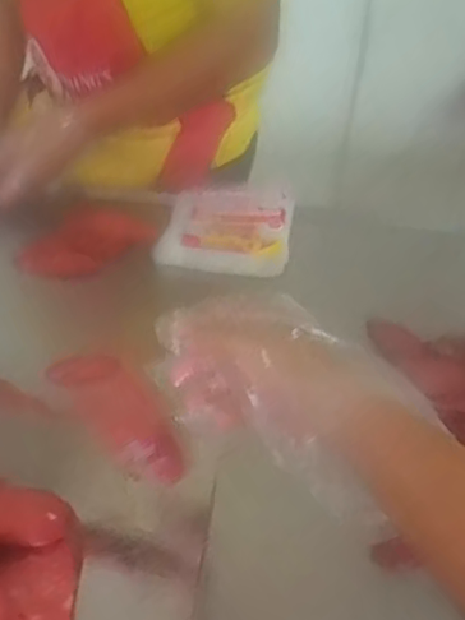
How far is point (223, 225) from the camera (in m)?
0.985
